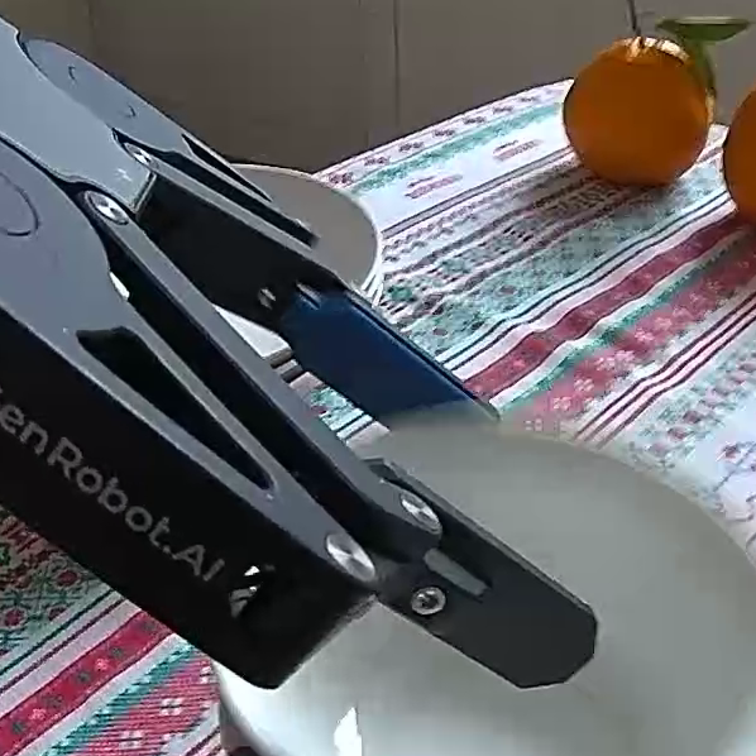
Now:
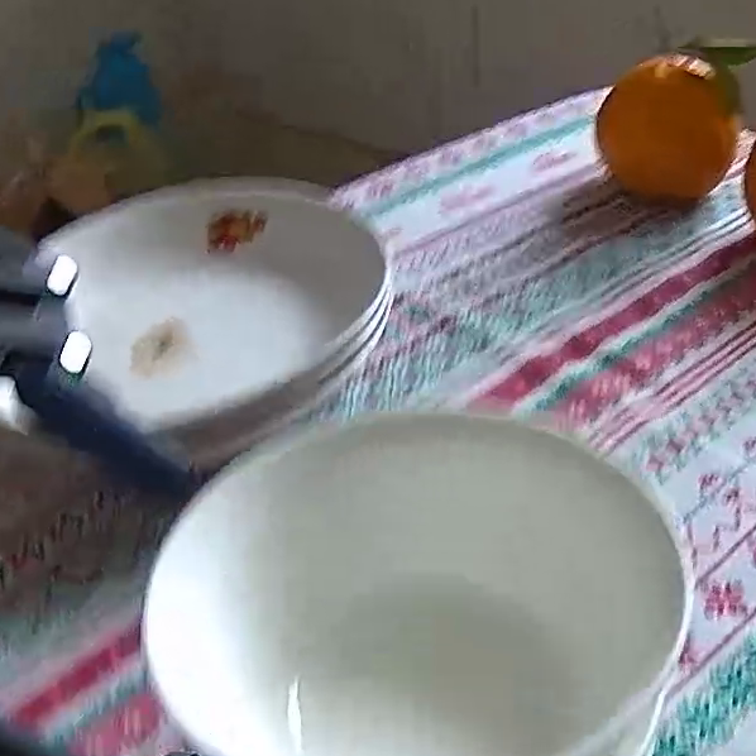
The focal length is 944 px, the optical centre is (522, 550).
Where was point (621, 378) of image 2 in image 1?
[624, 354]
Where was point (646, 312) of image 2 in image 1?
[638, 290]
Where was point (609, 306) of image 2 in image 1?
[599, 285]
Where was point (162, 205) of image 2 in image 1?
hidden
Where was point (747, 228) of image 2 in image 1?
[725, 208]
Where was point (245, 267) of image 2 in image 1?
hidden
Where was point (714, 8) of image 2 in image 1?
[642, 14]
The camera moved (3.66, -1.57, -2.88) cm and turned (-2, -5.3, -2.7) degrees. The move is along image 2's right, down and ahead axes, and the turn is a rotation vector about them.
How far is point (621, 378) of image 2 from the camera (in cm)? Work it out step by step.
Match in image 1: (624, 354)
Lens distortion: small
Without the rotation = (624, 354) rotated by (2, 5.3, 2.7) degrees = (725, 323)
Shift in x = 725 - 621 = 104 px
Pixels from centre = 725 - 522 = 203 px
Depth = (focal length * move right - pixels from centre * move ahead) / shift = (944 * 3.66 - 203 * (-2.88)) / 104 = (3455.04 - (-584.64)) / 104 = 4039.68 / 104 = 38.8 cm
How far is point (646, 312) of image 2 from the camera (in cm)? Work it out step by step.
Match in image 1: (638, 290)
Lens distortion: too large to triangulate
Estimated depth ~ 41.7 cm
